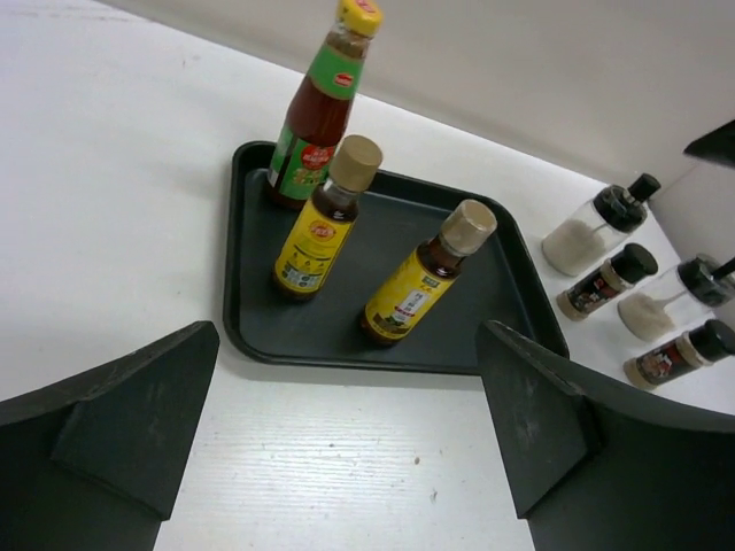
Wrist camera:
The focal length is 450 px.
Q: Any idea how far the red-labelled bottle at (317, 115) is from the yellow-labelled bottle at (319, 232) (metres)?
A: 0.108 metres
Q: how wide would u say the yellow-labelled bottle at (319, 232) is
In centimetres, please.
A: 3.6 centimetres
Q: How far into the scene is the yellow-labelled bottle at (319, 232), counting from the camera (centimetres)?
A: 31.7 centimetres
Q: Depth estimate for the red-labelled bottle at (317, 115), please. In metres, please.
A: 0.360 metres
